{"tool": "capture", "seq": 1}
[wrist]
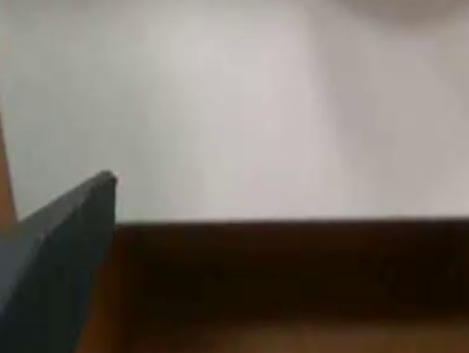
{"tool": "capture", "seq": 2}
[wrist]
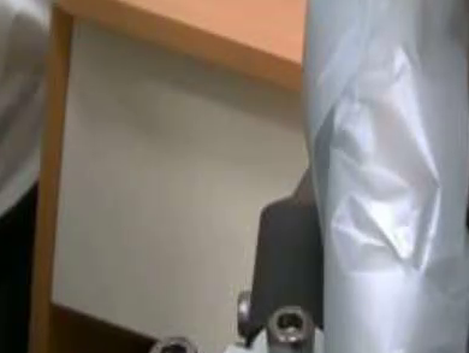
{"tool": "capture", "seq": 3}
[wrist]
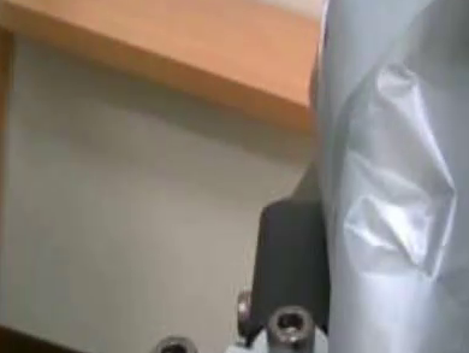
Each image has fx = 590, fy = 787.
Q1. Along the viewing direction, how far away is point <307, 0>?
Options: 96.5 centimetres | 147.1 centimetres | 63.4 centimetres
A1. 63.4 centimetres

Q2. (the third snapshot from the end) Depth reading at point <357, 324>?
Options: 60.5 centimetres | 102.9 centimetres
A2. 60.5 centimetres

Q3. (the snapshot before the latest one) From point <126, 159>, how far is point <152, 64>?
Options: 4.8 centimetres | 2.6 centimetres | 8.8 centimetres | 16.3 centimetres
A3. 4.8 centimetres

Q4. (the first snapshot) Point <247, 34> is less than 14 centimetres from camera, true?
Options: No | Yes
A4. No

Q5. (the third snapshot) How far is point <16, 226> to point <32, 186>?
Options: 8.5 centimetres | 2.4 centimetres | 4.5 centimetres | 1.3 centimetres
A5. 2.4 centimetres

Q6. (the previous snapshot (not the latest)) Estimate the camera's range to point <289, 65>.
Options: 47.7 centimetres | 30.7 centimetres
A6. 30.7 centimetres

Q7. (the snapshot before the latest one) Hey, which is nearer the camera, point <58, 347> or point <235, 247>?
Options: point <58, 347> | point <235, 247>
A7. point <235, 247>

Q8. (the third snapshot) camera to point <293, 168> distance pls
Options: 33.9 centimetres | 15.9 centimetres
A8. 33.9 centimetres

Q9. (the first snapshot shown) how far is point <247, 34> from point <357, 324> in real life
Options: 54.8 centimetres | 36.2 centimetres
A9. 36.2 centimetres

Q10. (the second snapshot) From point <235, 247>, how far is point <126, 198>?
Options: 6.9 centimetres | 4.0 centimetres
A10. 6.9 centimetres

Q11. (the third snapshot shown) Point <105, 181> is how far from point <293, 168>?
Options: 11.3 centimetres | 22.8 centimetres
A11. 11.3 centimetres

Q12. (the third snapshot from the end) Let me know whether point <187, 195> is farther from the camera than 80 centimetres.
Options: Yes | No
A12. No

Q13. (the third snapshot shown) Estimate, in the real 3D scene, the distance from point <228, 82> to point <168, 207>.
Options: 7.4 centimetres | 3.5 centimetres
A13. 7.4 centimetres

